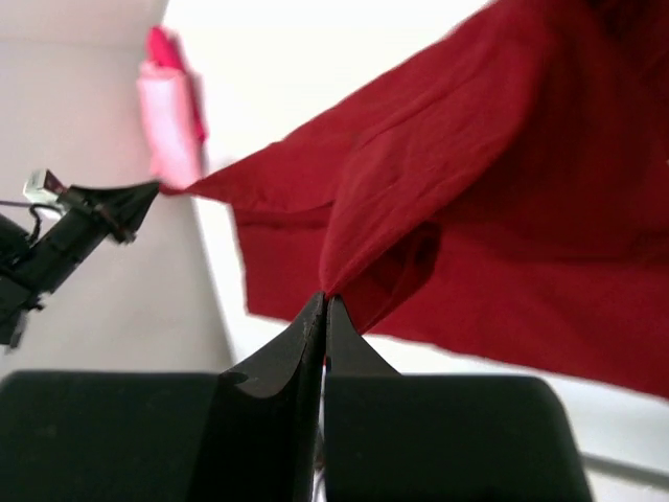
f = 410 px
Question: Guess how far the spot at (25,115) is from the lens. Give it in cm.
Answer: 74.9 cm

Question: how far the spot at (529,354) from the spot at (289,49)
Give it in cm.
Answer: 39.4 cm

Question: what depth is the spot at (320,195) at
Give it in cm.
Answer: 43.8 cm

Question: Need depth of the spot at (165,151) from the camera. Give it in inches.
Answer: 31.3 in

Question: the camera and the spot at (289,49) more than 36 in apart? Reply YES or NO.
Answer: NO

